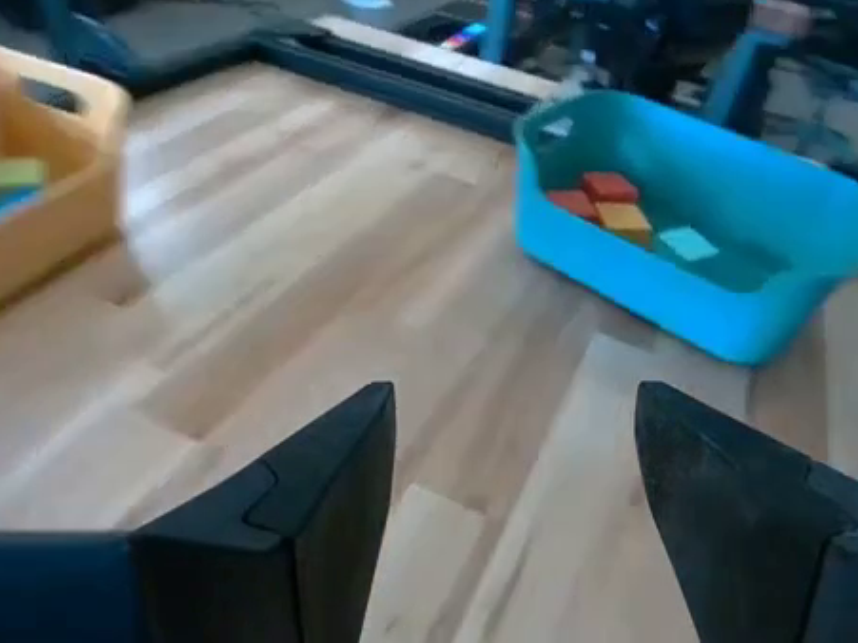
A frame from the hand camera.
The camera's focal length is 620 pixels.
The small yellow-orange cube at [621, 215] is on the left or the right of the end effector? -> right
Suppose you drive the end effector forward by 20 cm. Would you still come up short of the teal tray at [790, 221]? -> yes
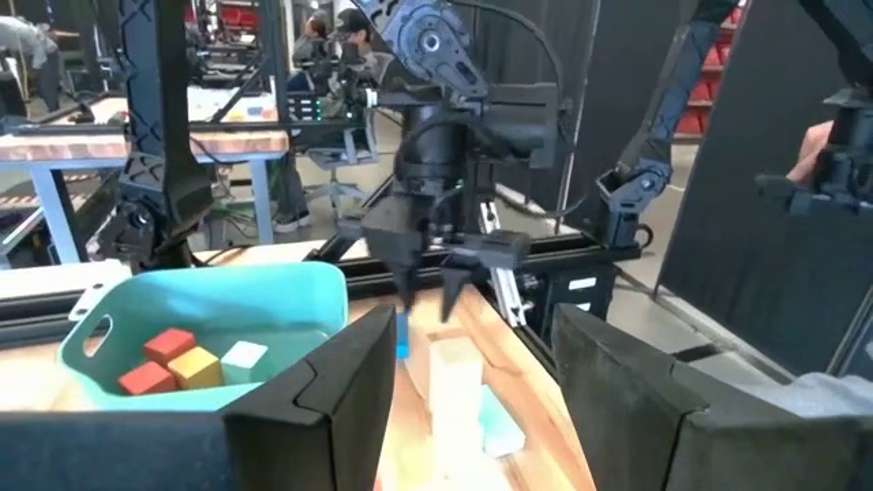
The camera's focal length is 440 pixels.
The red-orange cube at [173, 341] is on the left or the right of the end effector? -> left
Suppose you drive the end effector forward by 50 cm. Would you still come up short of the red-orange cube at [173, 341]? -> no
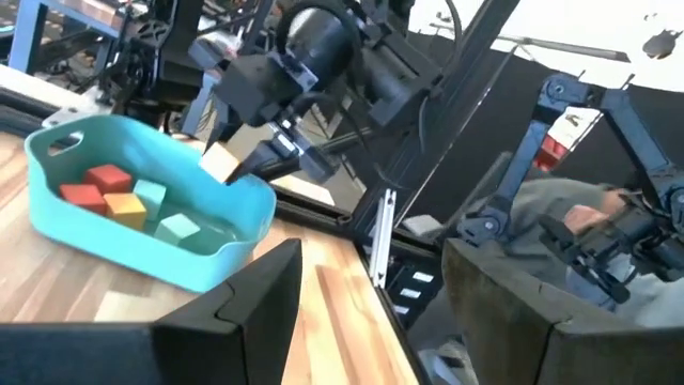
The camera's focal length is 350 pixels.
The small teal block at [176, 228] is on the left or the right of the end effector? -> left
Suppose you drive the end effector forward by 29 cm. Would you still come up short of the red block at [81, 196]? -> no
